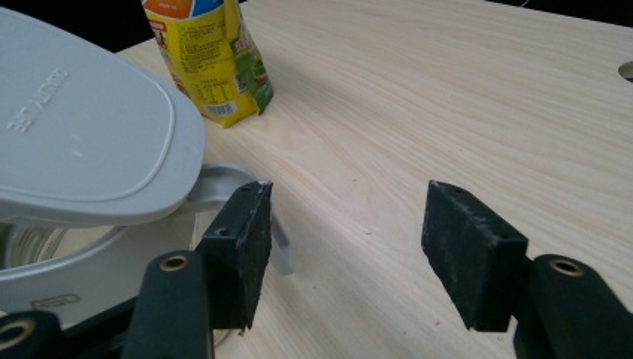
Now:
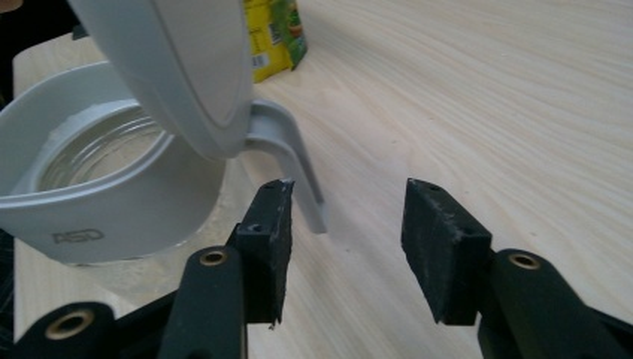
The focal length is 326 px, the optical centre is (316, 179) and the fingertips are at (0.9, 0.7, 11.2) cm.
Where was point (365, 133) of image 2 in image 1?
[328, 173]
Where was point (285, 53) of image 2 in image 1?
[252, 99]
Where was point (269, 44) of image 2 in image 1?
[236, 93]
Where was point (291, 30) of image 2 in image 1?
[257, 79]
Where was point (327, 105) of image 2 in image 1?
[293, 147]
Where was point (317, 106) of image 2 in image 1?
[283, 149]
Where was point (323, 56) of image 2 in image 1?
[288, 99]
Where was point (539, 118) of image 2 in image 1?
[481, 152]
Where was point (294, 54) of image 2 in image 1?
[261, 100]
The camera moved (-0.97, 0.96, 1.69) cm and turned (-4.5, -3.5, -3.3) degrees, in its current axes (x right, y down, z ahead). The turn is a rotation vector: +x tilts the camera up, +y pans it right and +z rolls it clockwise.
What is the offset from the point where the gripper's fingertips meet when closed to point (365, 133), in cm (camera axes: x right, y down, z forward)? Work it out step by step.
In image 1: (328, 173)
Lens distortion: small
Without the rotation = (328, 173) rotated by (4.5, 3.5, 3.3) degrees = (349, 149)
Parallax in x = 349 − 365 = -16 px
Pixels from centre = 349 − 316 = 33 px
Depth = (focal length × move right − pixels from centre × move ahead) / parallax = (326 × (-0.97) − 33 × 1.69) / (-16) = (-316.22 − 55.77) / (-16) = -371.99 / (-16) = 23.2 cm
Right of the camera = (x − centre x) × depth / focal length = (365 − 316) × 23.2 / 326 = 3.5 cm
Down from the camera = (y − centre y) × depth / focal length = (133 − 179) × 23.2 / 326 = -3.3 cm
From the fingertips = (right, down, depth) − fingertips = (3.5, -3.3, 23.2) − (0.9, 0.7, 11.2) = (2.6, -4.0, 12.0) cm
Between the fingers? no
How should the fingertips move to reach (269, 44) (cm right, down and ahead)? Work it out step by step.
In image 1: (236, 93)
Lens distortion: small, but the shift is too small to rely on once the turn is undone
Depth by eye ≈ 27.8 cm
Right of the camera = (x − centre x) × depth / focal length = (269 − 316) × 27.8 / 326 = -4.0 cm
Down from the camera = (y − centre y) × depth / focal length = (44 − 179) × 27.8 / 326 = -11.5 cm
From the fingertips = (right, down, depth) − fingertips = (-4.0, -11.5, 27.8) − (0.9, 0.7, 11.2) = (-4.9, -12.2, 16.6) cm
Between the fingers? no
